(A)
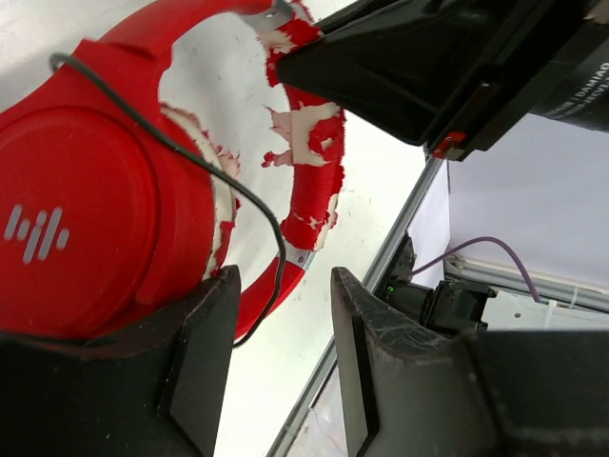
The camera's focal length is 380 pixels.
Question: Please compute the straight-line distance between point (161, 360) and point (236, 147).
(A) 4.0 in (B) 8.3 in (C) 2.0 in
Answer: B

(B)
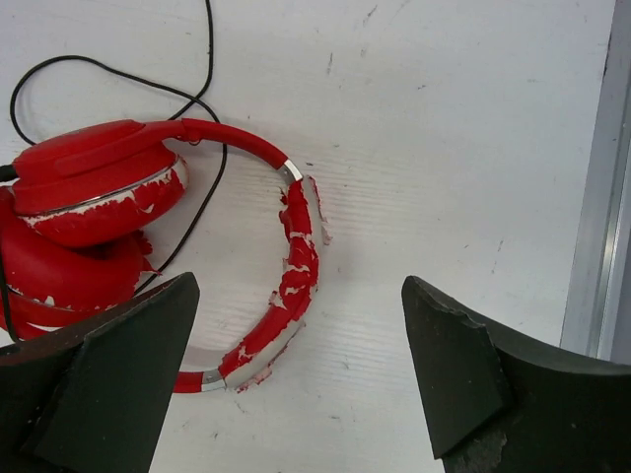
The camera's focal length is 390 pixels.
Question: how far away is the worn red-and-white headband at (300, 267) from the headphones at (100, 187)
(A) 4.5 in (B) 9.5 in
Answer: A

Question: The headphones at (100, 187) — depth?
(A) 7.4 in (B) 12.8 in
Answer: A

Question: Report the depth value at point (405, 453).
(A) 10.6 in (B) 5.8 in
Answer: A

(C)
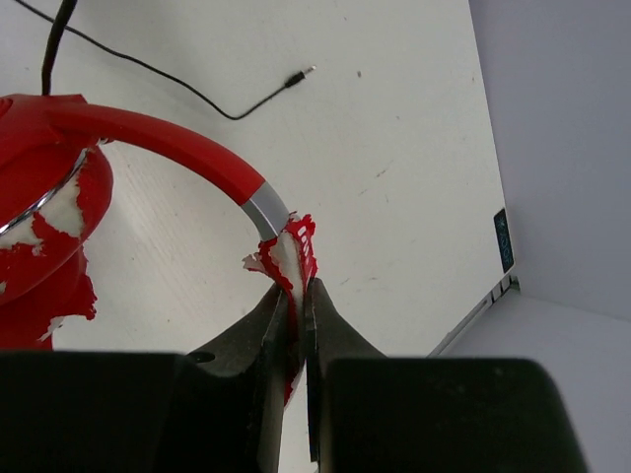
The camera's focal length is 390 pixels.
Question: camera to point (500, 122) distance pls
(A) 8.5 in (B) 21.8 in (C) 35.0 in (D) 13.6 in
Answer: B

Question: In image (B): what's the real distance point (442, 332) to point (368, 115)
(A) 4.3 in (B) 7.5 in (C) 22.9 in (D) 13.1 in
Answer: B

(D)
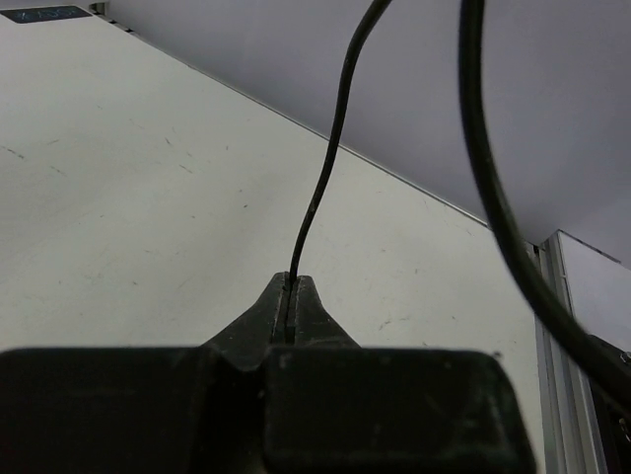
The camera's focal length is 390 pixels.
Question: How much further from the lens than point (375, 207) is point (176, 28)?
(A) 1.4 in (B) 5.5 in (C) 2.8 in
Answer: B

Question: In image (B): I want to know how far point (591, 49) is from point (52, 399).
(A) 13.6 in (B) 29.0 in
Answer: A

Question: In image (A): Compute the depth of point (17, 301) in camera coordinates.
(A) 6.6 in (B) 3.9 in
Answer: B

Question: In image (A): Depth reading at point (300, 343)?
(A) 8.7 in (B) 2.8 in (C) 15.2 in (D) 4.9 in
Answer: C

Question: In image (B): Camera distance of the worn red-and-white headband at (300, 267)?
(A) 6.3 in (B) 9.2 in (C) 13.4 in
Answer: B

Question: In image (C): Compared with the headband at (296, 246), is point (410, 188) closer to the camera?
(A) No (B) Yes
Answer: A

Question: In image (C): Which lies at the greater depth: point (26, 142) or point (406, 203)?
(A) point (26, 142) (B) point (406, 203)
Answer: B

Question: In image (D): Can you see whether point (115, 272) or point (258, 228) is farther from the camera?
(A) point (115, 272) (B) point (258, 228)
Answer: B

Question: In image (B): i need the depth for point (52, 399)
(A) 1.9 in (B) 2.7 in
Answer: B

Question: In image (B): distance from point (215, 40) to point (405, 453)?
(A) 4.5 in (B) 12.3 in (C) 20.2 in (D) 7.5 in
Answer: B

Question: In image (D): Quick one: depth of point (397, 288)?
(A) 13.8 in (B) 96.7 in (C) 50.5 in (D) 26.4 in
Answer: A

